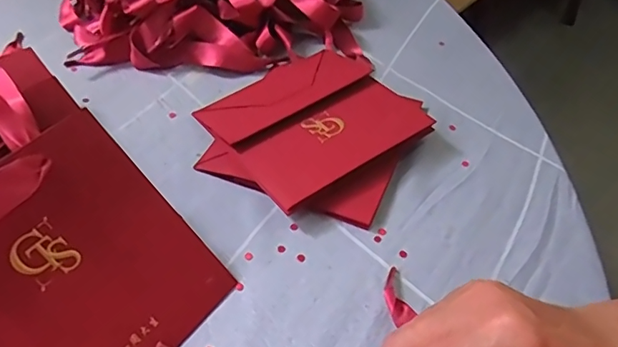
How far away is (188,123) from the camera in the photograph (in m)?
0.417

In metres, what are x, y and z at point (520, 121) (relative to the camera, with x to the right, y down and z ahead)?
(0.180, -0.045, 0.433)

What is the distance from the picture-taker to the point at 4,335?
24.5 cm

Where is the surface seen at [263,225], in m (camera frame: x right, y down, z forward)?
(-0.031, 0.036, 0.351)

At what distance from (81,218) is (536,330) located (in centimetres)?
23.1

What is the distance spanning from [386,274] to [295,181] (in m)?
0.087

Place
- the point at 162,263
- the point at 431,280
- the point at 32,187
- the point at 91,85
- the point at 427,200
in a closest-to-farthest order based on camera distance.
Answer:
the point at 32,187 < the point at 162,263 < the point at 431,280 < the point at 427,200 < the point at 91,85

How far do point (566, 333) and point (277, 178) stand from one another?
0.668ft

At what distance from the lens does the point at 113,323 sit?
0.276m

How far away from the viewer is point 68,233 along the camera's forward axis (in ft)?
0.903

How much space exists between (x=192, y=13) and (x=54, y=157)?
0.219m

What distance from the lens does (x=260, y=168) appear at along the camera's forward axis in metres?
0.364

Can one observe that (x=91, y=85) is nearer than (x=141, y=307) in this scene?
No

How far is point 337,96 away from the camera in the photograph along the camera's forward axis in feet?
1.349

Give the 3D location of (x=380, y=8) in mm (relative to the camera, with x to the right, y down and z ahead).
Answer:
(77, -178, 547)

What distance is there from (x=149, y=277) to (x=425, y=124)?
0.744ft

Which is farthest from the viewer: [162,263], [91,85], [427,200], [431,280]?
[91,85]

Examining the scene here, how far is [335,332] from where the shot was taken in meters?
0.300

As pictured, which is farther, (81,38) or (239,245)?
(81,38)

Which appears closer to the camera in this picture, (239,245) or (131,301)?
(131,301)

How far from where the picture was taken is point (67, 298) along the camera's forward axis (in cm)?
26.7

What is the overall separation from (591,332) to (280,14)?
1.270ft

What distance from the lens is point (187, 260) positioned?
11.96 inches
